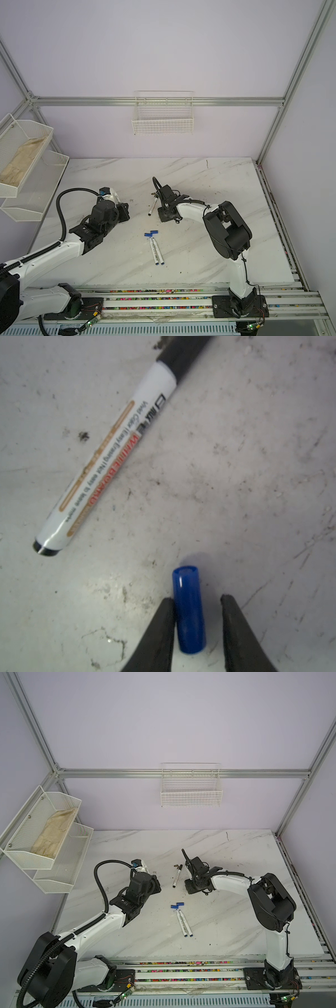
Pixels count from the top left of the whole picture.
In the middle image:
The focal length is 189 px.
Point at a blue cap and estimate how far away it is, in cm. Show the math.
Position in the image: (188, 586)
Opposite edges: (176, 611), (202, 608)
Size in pixels = sqrt((202 - 176)^2 + (611 - 608)^2) = 26 px
Physical size ≈ 1.3 cm
Distance = focal length * physical size / size in pixels = 189 * 1.3 / 26 = 9.5 cm
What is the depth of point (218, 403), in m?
0.096
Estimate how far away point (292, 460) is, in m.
0.094
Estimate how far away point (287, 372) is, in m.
0.093
